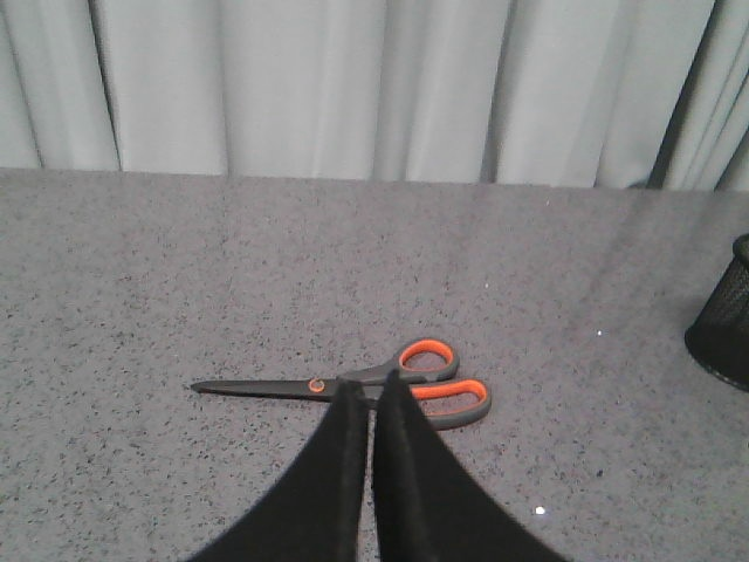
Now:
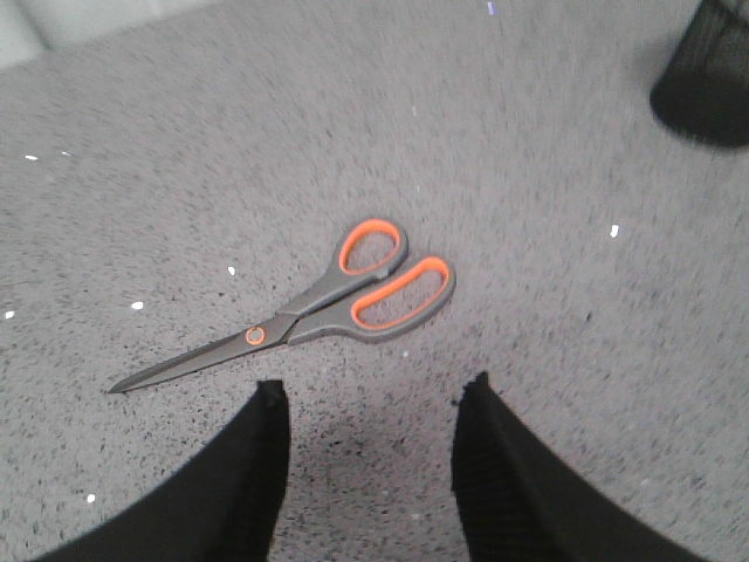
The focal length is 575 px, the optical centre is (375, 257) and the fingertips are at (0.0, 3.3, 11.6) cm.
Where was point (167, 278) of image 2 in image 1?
[262, 330]
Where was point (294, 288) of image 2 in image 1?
[356, 368]
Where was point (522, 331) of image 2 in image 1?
[538, 464]
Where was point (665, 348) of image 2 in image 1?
[663, 520]
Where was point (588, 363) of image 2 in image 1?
[591, 507]
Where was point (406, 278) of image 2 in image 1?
[450, 389]
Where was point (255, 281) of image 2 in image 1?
[328, 353]
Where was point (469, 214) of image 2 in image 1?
[514, 366]
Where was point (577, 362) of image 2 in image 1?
[581, 503]
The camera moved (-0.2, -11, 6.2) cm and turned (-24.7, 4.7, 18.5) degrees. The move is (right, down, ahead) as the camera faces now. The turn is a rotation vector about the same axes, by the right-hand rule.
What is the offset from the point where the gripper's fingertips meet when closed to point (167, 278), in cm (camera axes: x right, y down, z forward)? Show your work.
Match in image 1: (262, 330)
Lens distortion: small
Corrected for the turn = (262, 330) rotated by (24.7, -4.7, -18.5) degrees = (198, 122)
Shift in y = 122 − 278 = -156 px
Pixels from centre = 122 − 257 = -135 px
Depth = (focal length × move down − pixels from centre × move ahead) / shift = (575 × (-11) − (-135) × 6.2) / (-156) = (-6325 − (-837)) / (-156) = -5488 / (-156) = 35.2 cm
Right of the camera = (x − centre x) × depth / focal length = (167 − 375) × 35.2 / 575 = -12.7 cm
Down from the camera = (y − centre y) × depth / focal length = (278 − 257) × 35.2 / 575 = 1.3 cm
Offset = (right, down, depth) − fingertips = (-12.7, 1.3, 35.2) − (0.0, 3.3, 11.6) = (-12.7, -2.0, 23.6) cm
Between the fingers? no
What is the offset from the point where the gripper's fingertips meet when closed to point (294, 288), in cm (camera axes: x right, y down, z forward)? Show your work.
Match in image 1: (356, 368)
Lens distortion: small
Corrected for the turn = (356, 368) rotated by (24.7, -4.7, -18.5) degrees = (304, 128)
Shift in y = 128 − 288 = -160 px
Pixels from centre = 128 − 257 = -129 px
Depth = (focal length × move down − pixels from centre × move ahead) / shift = (575 × (-11) − (-129) × 6.2) / (-160) = (-6325 − (-799.8)) / (-160) = -5525.2 / (-160) = 34.5 cm
Right of the camera = (x − centre x) × depth / focal length = (294 − 375) × 34.5 / 575 = -4.9 cm
Down from the camera = (y − centre y) × depth / focal length = (288 − 257) × 34.5 / 575 = 1.9 cm
Offset = (right, down, depth) − fingertips = (-4.9, 1.9, 34.5) − (0.0, 3.3, 11.6) = (-4.9, -1.4, 22.9) cm
Between the fingers? no
